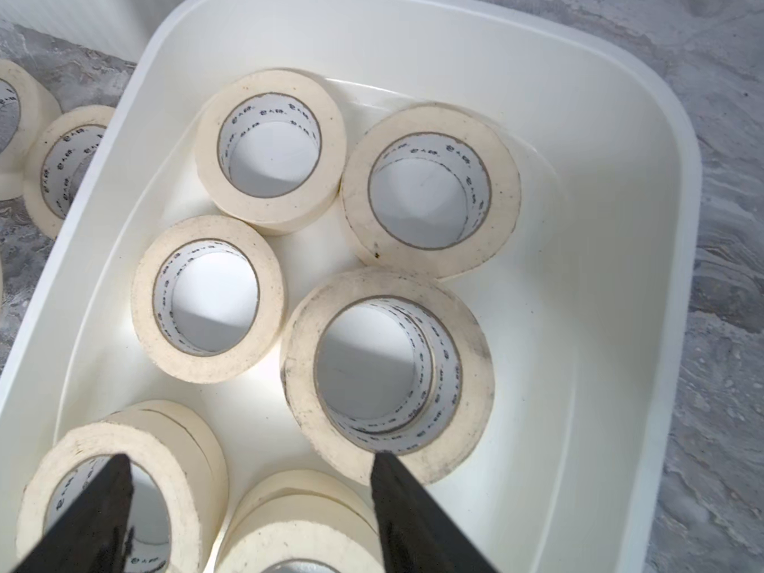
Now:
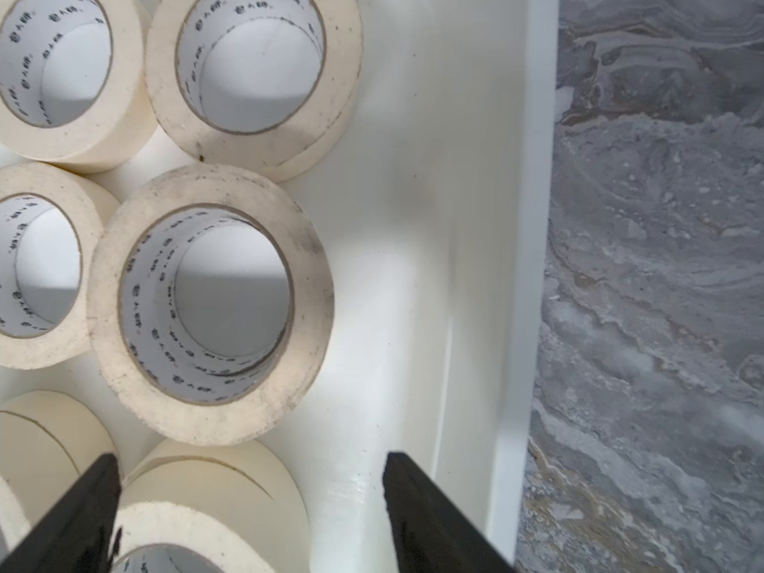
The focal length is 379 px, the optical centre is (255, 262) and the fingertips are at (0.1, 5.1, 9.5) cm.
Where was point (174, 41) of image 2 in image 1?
[371, 164]
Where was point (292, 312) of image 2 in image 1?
[457, 398]
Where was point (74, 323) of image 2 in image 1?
[240, 354]
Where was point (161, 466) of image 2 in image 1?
[293, 495]
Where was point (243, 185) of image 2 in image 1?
[434, 292]
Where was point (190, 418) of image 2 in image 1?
[360, 460]
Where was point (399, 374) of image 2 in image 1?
[496, 470]
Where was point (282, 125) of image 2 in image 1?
[446, 249]
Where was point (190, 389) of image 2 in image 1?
[352, 436]
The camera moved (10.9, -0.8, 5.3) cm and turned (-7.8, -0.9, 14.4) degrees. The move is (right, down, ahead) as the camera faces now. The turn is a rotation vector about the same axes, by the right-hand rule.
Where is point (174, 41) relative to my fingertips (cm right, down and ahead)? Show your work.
Same point in image 1: (371, 164)
Lens distortion: small
Without the rotation = (371, 164) rotated by (7.8, 0.9, -14.4) degrees = (347, 78)
Disparity in x = 347 − 174 = 173 px
Pixels from centre = 347 − 255 = 92 px
Depth = (focal length × move right − pixels from centre × move ahead) / disparity = (379 × 10.9 − 92 × 5.3) / 173 = (4131.1 − 487.6) / 173 = 3643.5 / 173 = 21.1 cm
Right of the camera ≈ -4.5 cm
Down from the camera ≈ -11.5 cm
From the fingertips = (right, down, depth) − fingertips = (-4.5, -11.5, 21.1) − (0.1, 5.1, 9.5) = (-4.6, -16.6, 11.6) cm
Between the fingers? no
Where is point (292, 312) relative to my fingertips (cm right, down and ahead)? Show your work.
Same point in image 1: (457, 398)
Lens distortion: small
Without the rotation = (457, 398) rotated by (7.8, 0.9, -14.4) degrees = (479, 290)
Disparity in x = 479 − 292 = 187 px
Pixels from centre = 479 − 255 = 224 px
Depth = (focal length × move right − pixels from centre × move ahead) / disparity = (379 × 10.9 − 224 × 5.3) / 187 = (4131.1 − 1187.2) / 187 = 2943.9 / 187 = 15.7 cm
Right of the camera ≈ 1.5 cm
Down from the camera ≈ 1.9 cm
From the fingertips = (right, down, depth) − fingertips = (1.5, 1.9, 15.7) − (0.1, 5.1, 9.5) = (1.4, -3.2, 6.2) cm
Between the fingers? no
